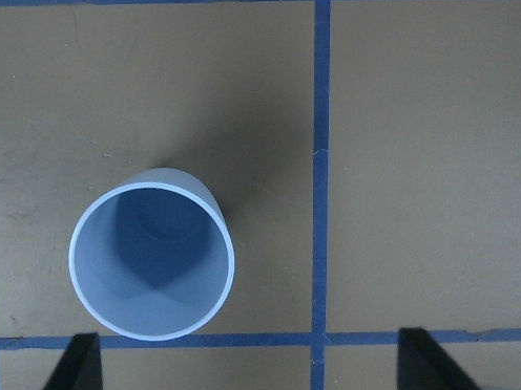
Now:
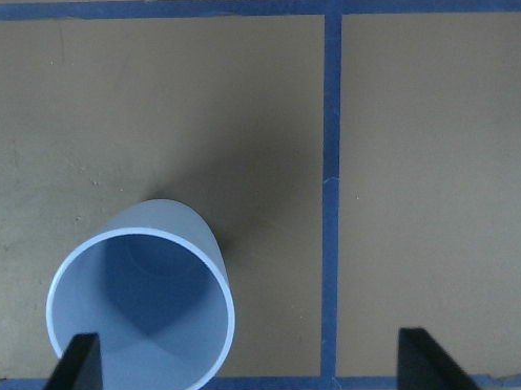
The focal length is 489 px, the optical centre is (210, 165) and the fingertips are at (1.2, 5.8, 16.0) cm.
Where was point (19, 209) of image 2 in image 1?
[35, 179]
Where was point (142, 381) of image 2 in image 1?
[151, 321]
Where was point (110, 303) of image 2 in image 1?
[121, 261]
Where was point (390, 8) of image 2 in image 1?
out of view
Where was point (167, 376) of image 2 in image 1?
[173, 318]
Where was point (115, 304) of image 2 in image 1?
[125, 262]
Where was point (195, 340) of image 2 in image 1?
[198, 289]
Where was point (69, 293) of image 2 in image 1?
[87, 245]
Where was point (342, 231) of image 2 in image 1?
[332, 198]
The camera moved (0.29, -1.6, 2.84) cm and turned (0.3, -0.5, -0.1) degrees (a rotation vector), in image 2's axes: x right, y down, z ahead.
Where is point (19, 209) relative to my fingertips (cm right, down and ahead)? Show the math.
In image 1: (35, 179)
Lens distortion: small
Corrected for the turn = (35, 179) rotated by (-0.3, 0.5, 0.1) degrees = (40, 181)
Parallax in y = 181 - 209 = -28 px
Pixels from centre = 181 - 165 = 16 px
Depth = (focal length · move down - pixels from centre · move ahead) / parallax = (489 · (-1.6) - 16 · 2.84) / (-28) = (-782.4 - 45.44) / (-28) = -827.84 / (-28) = 29.6 cm
Right of the camera = (x - centre x) · depth / focal length = (19 - 210) · 29.6 / 489 = -11.6 cm
Down from the camera = (y - centre y) · depth / focal length = (209 - 165) · 29.6 / 489 = 2.7 cm
Offset = (right, down, depth) - fingertips = (-11.6, 2.7, 29.6) - (1.2, 5.8, 16.0) = (-12.8, -3.1, 13.6) cm
Is that point where the fingertips would close? no
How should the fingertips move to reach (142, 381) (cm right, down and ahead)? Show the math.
In image 1: (151, 321)
Lens distortion: small
Corrected for the turn = (151, 321) rotated by (-0.3, 0.5, 0.1) degrees = (155, 324)
Parallax in y = 324 - 381 = -57 px
Pixels from centre = 324 - 165 = 159 px
Depth = (focal length · move down - pixels from centre · move ahead) / parallax = (489 · (-1.6) - 159 · 2.84) / (-57) = (-782.4 - 451.56) / (-57) = -1233.96 / (-57) = 21.6 cm
Right of the camera = (x - centre x) · depth / focal length = (142 - 210) · 21.6 / 489 = -3.0 cm
Down from the camera = (y - centre y) · depth / focal length = (381 - 165) · 21.6 / 489 = 9.5 cm
Offset = (right, down, depth) - fingertips = (-3.0, 9.5, 21.6) - (1.2, 5.8, 16.0) = (-4.2, 3.7, 5.6) cm
Is that point where the fingertips would close? no
